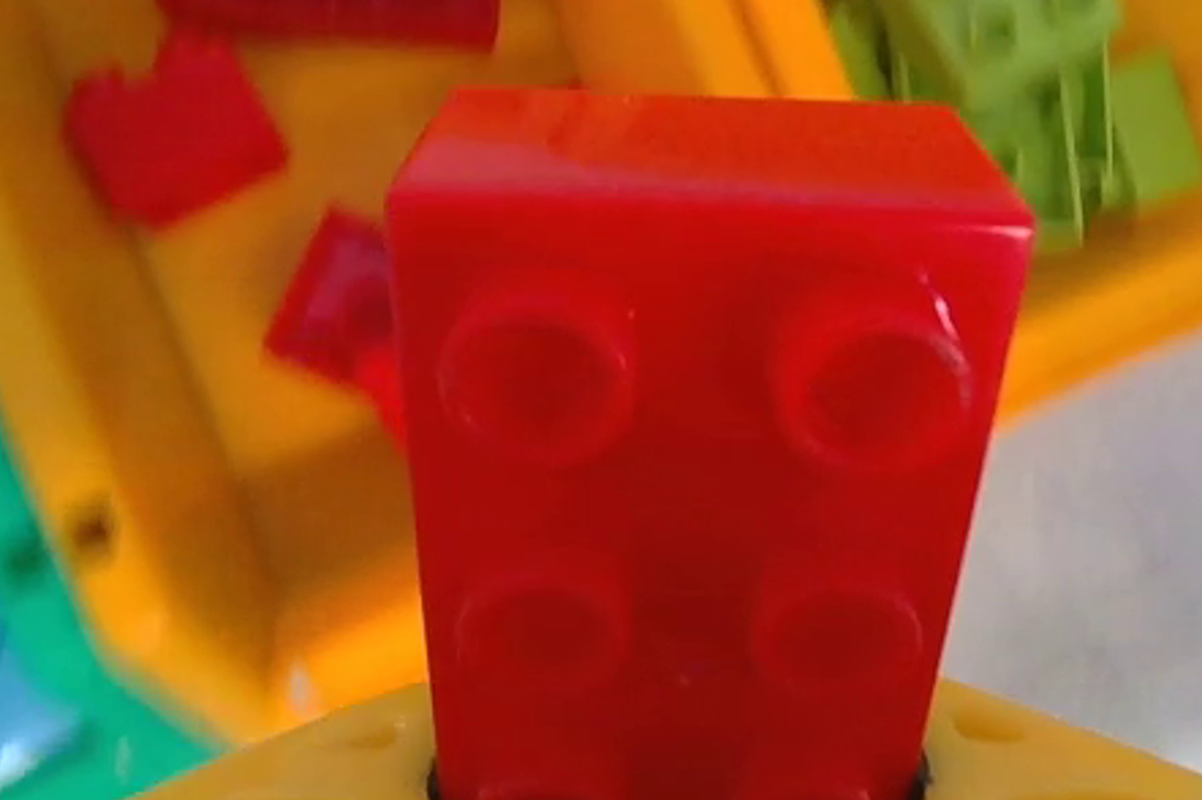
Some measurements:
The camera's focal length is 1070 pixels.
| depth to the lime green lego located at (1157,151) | 23.4 centimeters |
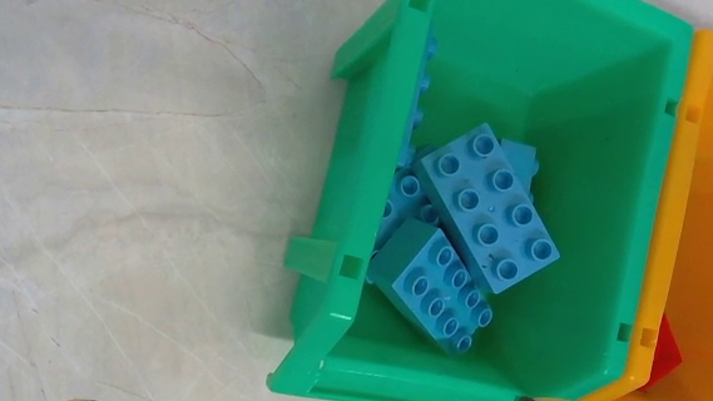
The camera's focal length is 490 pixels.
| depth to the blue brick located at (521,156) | 22.2 centimeters |
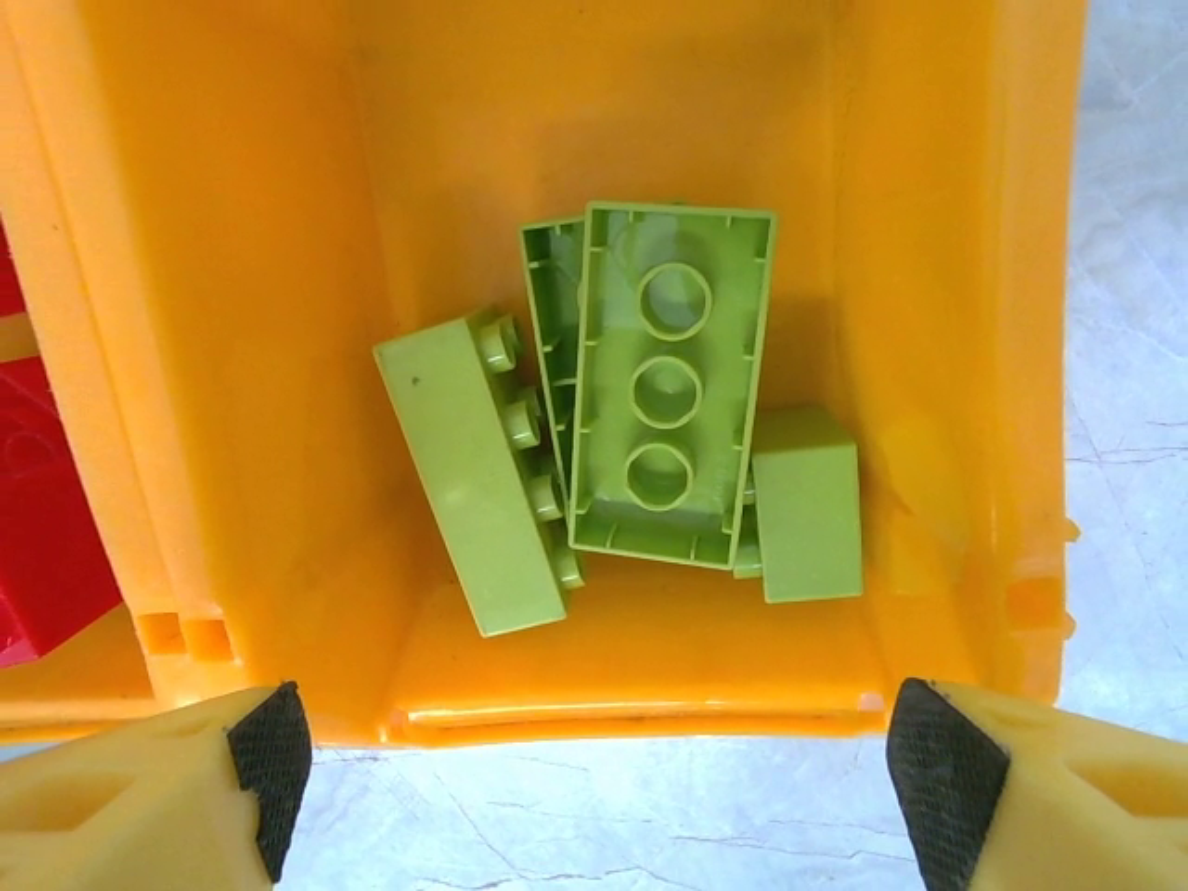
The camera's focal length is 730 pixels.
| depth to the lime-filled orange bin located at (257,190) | 11.7 centimeters |
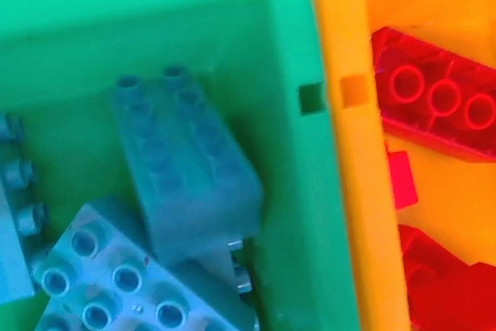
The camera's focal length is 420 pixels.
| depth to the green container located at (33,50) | 10.1 centimeters |
